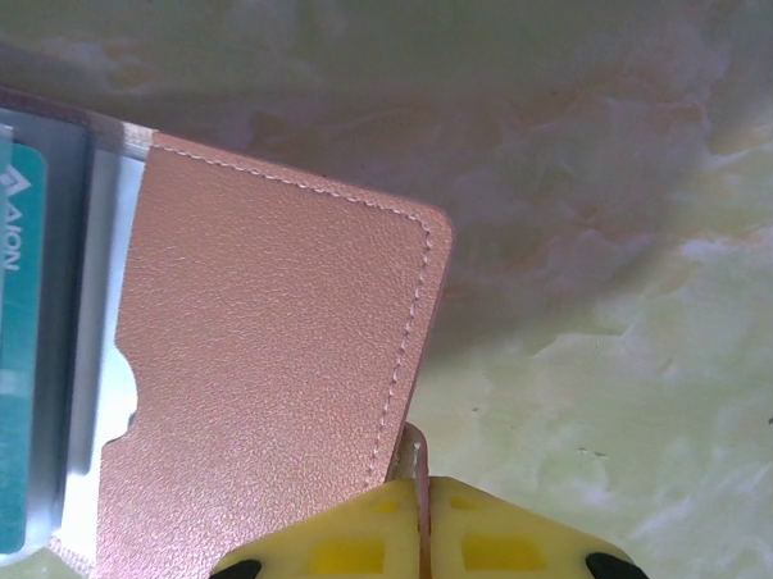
To push the teal credit card at 23,176 toward the gripper, which side of it should your hand go on, left or right, as seen from the camera? Return JSON.
Answer:
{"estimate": "left"}
To keep the teal credit card at 23,176 in the shot while discarding one half, right or left, which half goes? Return JSON.
Answer:
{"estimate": "right"}
